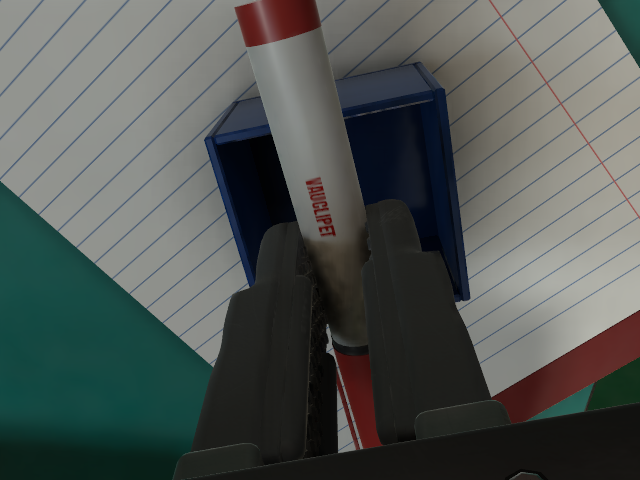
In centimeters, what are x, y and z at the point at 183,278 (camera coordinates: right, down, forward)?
(-5.8, 1.6, 24.5)

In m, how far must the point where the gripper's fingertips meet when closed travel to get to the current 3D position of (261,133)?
0.04

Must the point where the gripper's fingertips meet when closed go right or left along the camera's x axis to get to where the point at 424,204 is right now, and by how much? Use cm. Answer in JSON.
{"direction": "right", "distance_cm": 3.4}

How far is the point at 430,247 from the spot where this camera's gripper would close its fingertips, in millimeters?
76

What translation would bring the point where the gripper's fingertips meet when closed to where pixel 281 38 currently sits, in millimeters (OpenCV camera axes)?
(-14, -46, -36)

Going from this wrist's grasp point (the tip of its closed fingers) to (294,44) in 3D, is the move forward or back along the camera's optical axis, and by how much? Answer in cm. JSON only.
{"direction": "back", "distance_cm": 3.5}

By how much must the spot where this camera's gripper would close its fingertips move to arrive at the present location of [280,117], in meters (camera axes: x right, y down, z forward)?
(-0.015, -0.031, -0.028)

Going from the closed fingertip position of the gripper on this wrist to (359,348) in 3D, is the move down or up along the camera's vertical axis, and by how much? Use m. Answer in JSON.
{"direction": "down", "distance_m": 0.024}

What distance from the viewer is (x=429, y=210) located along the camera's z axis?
22.5 centimetres

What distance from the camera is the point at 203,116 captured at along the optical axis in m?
0.21

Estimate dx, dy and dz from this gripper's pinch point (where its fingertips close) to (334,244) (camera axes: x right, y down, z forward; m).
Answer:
(-0.003, -0.004, -0.017)

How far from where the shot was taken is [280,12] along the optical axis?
0.12m

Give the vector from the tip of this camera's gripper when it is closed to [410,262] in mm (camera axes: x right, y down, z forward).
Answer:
(11, 0, -38)

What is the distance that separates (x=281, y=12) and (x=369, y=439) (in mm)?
116

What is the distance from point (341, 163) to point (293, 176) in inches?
0.45

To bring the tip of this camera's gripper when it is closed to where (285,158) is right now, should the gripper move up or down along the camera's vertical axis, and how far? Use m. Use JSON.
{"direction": "up", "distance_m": 0.023}

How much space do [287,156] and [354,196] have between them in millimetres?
19

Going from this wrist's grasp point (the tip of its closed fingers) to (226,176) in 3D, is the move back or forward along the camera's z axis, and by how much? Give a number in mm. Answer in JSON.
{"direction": "forward", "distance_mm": 20}

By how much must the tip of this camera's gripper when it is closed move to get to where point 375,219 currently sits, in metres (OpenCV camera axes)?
(0.007, -0.009, -0.016)

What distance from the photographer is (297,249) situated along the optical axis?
134mm
